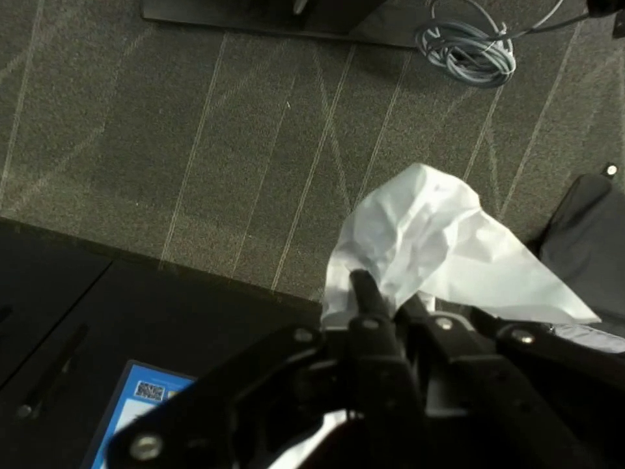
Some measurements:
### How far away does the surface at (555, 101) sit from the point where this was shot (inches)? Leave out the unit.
39.2

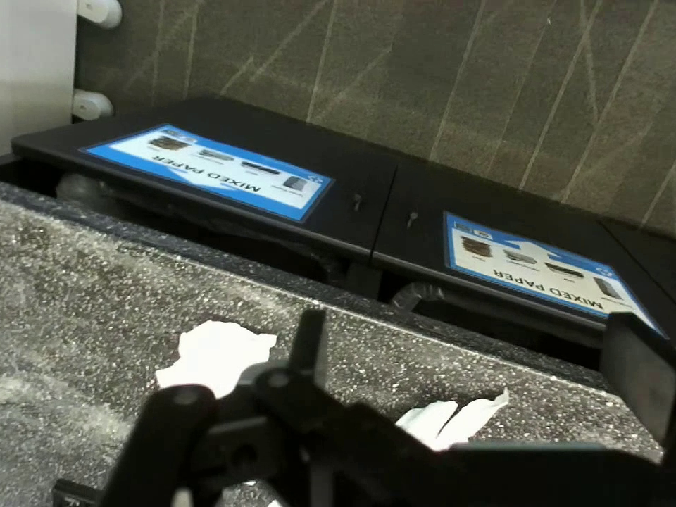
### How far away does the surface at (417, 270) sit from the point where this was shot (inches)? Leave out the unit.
24.4

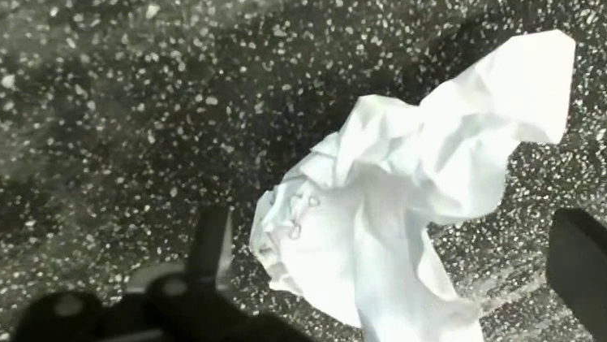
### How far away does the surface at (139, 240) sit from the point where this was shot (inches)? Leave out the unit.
9.0

